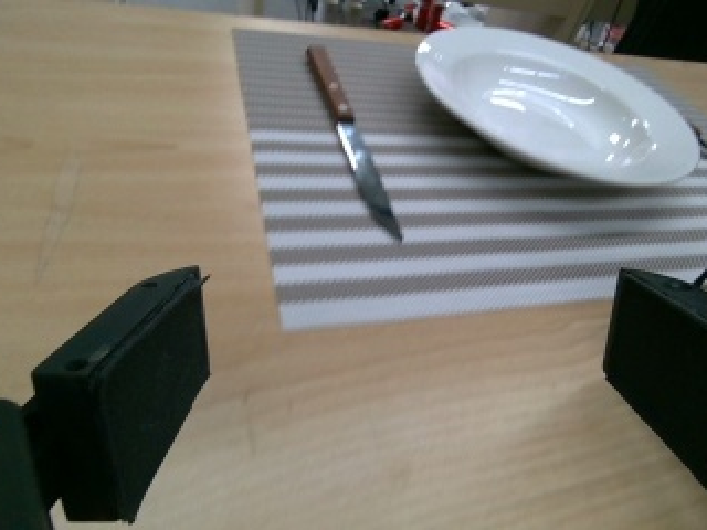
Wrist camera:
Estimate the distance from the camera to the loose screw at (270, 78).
This image doesn't seem to have a loose screw in it.
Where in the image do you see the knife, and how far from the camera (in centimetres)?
(352, 142), 31.1cm
